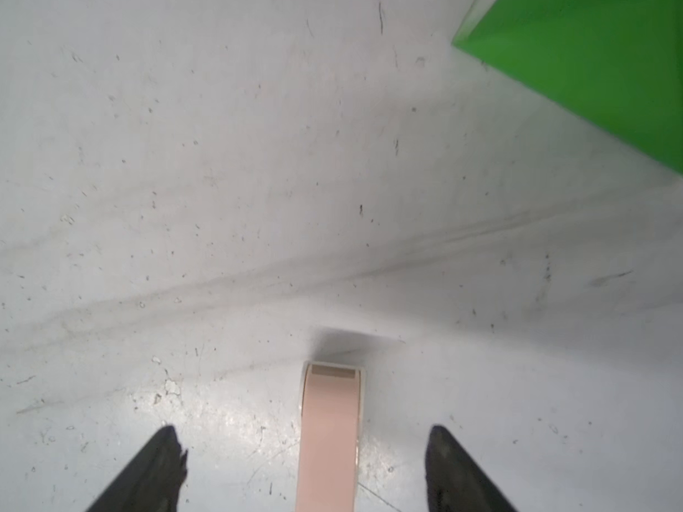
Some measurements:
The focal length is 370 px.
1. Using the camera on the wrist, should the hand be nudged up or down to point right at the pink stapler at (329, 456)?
Head down to aim at the pink stapler at (329, 456).
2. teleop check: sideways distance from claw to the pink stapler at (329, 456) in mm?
10 mm to the right, more or less.
